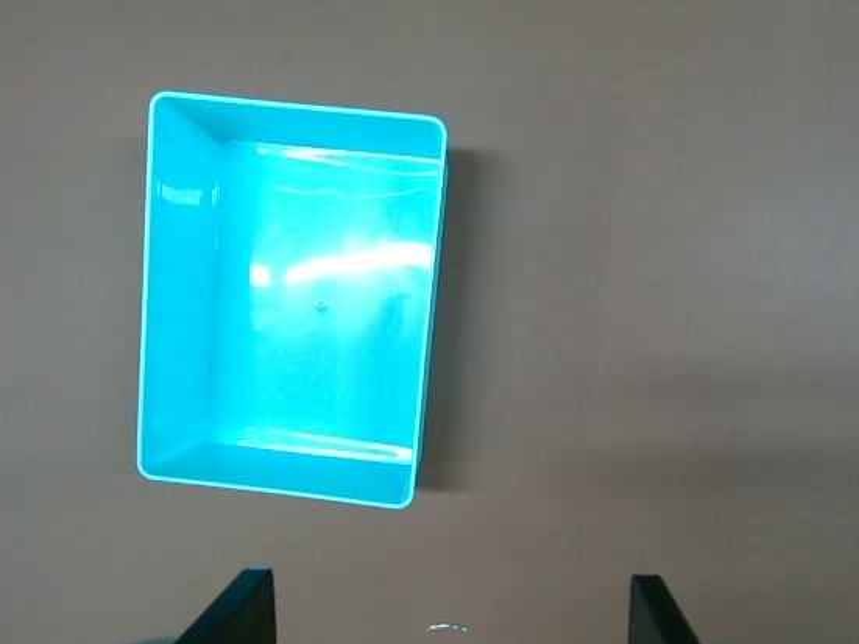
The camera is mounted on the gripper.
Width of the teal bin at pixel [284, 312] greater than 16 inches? no
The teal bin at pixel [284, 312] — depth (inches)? 23.6 inches or so.
